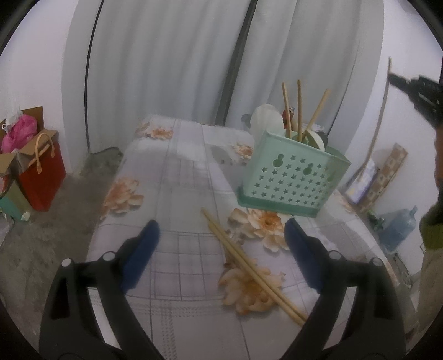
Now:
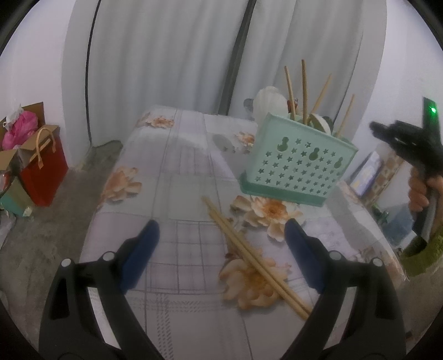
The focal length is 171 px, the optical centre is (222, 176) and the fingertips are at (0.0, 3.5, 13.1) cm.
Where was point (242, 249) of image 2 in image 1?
[239, 258]
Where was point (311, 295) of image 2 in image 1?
[305, 300]
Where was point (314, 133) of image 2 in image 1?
[308, 150]
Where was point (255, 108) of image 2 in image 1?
[253, 124]
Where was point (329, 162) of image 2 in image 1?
[322, 176]
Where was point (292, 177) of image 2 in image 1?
[287, 190]
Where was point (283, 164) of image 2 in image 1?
[279, 178]
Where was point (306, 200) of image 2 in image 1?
[301, 212]
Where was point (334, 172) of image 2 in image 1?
[327, 185]
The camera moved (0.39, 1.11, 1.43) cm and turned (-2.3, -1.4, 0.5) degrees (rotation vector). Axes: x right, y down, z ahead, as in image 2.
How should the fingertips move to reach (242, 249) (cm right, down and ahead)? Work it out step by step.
Same point in image 1: (239, 258)
Lens distortion: small
Without the rotation = (239, 258) rotated by (2.3, 1.4, -0.5) degrees = (244, 250)
Parallax in x = 244 - 242 = 2 px, too small to triangulate
Depth by eye ≈ 20.1 cm
Right of the camera ≈ 2.5 cm
Down from the camera ≈ 9.2 cm
From the fingertips = (right, down, depth) - fingertips = (2.5, 9.2, 20.1) - (0.0, 3.5, 13.1) = (2.5, 5.7, 7.0) cm
Is that point where the fingertips would close? no
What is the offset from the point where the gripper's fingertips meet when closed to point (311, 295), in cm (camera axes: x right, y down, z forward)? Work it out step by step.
Same point in image 1: (305, 300)
Lens distortion: too large to triangulate
Depth by eye ≈ 15.9 cm
Right of the camera ≈ 11.6 cm
Down from the camera ≈ 15.4 cm
From the fingertips = (right, down, depth) - fingertips = (11.6, 15.4, 15.9) - (0.0, 3.5, 13.1) = (11.6, 11.9, 2.8) cm
Is that point where the fingertips would close? no
